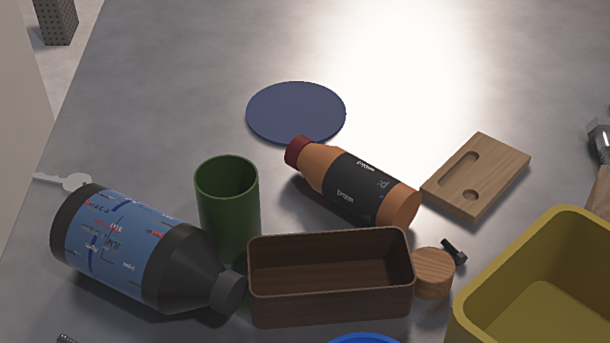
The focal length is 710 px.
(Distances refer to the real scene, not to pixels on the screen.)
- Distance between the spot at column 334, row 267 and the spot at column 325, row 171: 8.1 centimetres
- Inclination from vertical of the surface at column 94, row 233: 54°
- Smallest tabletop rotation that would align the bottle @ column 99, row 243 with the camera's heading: 61°
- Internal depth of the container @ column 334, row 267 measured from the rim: 3.7 centimetres
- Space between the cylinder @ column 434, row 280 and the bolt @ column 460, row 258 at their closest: 1.0 centimetres
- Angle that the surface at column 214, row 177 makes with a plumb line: 0°
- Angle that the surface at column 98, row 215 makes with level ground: 13°
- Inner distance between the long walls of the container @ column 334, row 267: 5.4 centimetres
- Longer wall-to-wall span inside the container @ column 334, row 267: 11.7 centimetres
